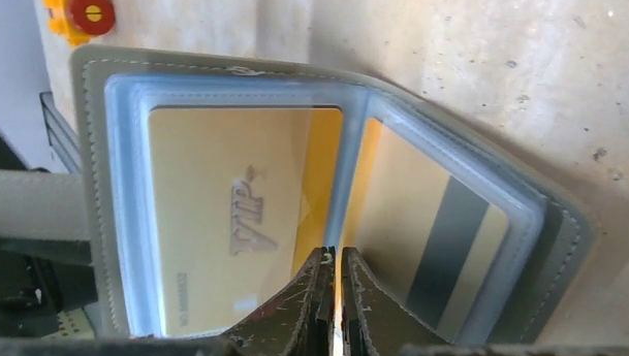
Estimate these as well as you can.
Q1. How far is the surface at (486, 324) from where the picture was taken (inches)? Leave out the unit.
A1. 4.4

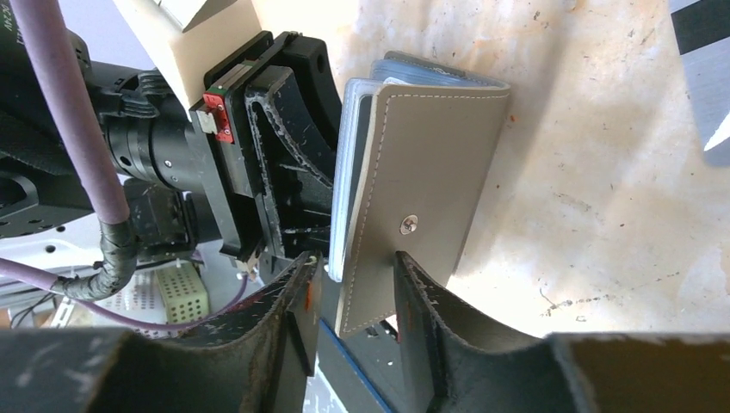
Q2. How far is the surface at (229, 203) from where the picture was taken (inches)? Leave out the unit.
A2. 6.3

